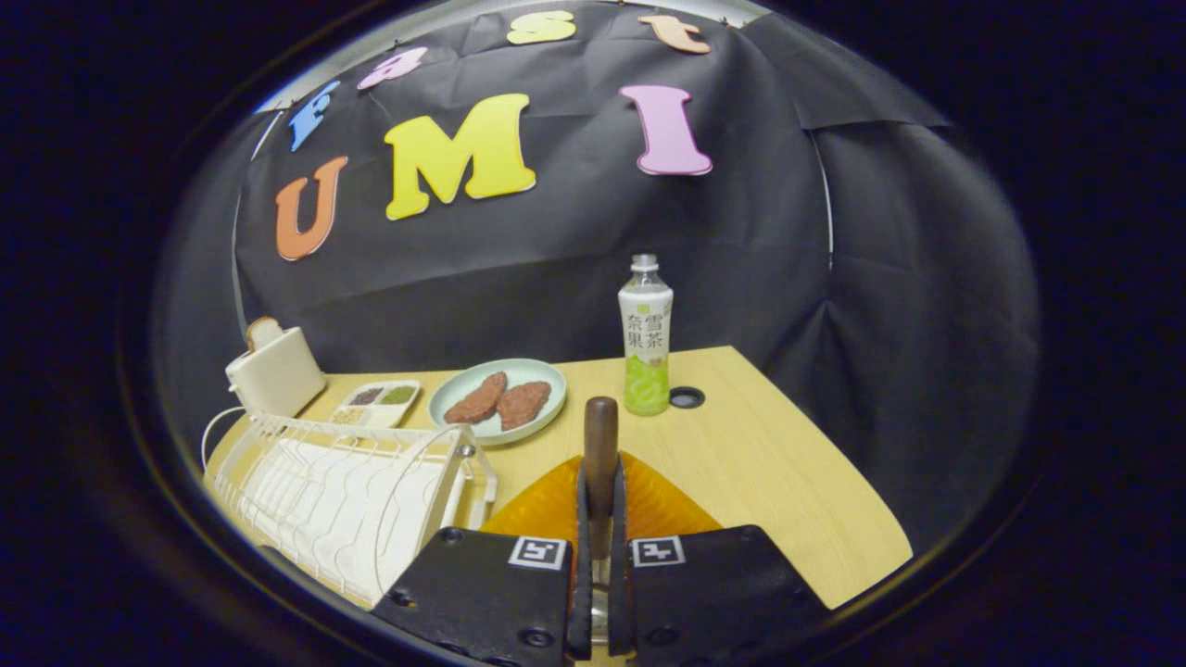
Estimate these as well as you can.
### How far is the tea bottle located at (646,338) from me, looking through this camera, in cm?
31.0 centimeters

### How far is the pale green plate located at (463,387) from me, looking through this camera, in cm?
43.6 centimeters

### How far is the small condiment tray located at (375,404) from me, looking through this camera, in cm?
38.6 centimeters

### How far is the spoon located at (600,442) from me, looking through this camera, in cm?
11.9 centimeters

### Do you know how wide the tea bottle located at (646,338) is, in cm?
4.8 centimeters

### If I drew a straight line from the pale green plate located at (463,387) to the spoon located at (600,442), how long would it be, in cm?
38.7 centimeters

